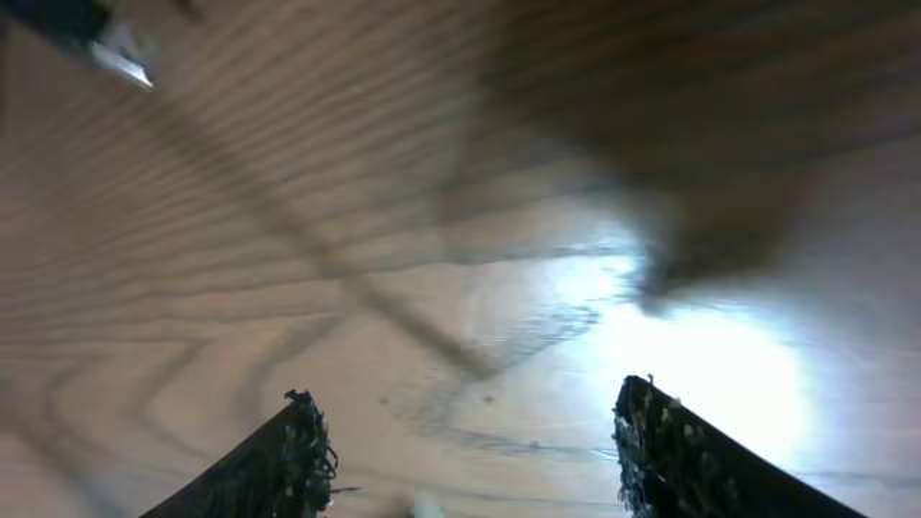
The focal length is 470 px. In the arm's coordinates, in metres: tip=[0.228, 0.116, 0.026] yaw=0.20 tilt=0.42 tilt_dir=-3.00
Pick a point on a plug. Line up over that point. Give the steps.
Plug: at (117, 58)
Where the gripper would land: (516, 330)
Offset right in the image ≈ -0.135 m
Offset up in the image ≈ 0.069 m
Image right, in the arm's axes = (cos(yaw), sin(yaw)) = (cos(0.20), sin(0.20)) = (0.980, 0.199)
Image up, in the arm's axes = (-sin(yaw), cos(yaw)) = (-0.199, 0.980)
Move = offset right × image right + offset up × image up = -0.135 × (0.980, 0.199) + 0.069 × (-0.199, 0.980) = (-0.146, 0.041) m
New position = tip + move = (0.228, 0.116) + (-0.146, 0.041) = (0.082, 0.157) m
Length of the move = √((-0.146)² + 0.041²) = 0.152 m
Lined up before moving (within 0.02 m)? 0.152 ≥ 0.02, so no
